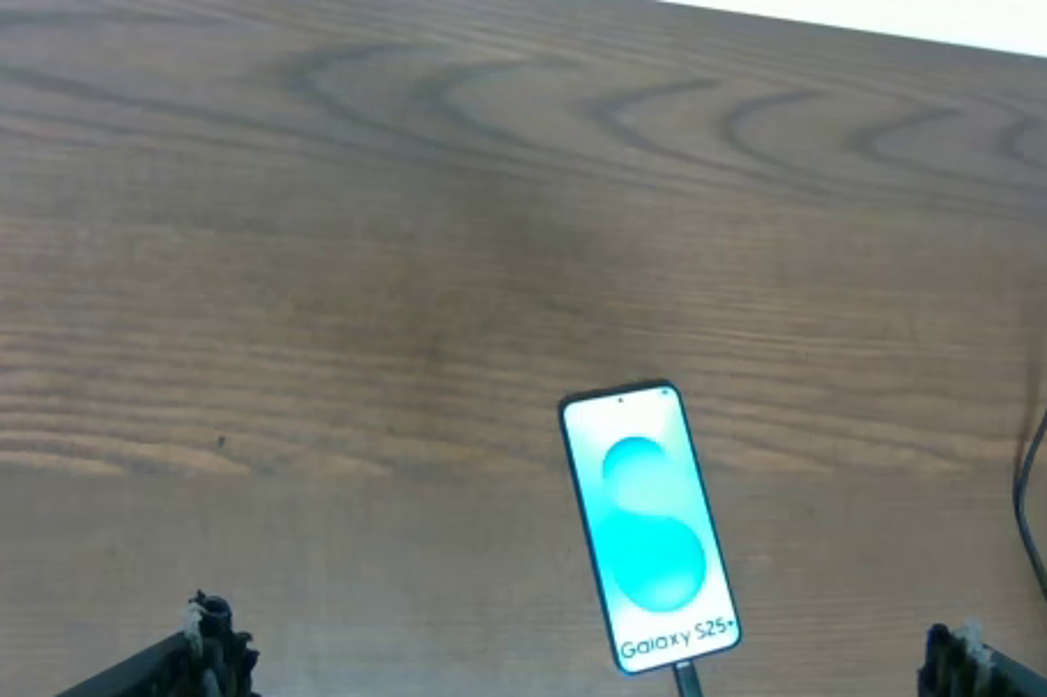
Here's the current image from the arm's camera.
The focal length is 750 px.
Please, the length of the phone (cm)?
My estimate is 15.8 centimetres.
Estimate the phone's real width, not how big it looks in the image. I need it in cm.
Something like 7.5 centimetres.
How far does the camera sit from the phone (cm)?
About 41.6 centimetres from the camera.
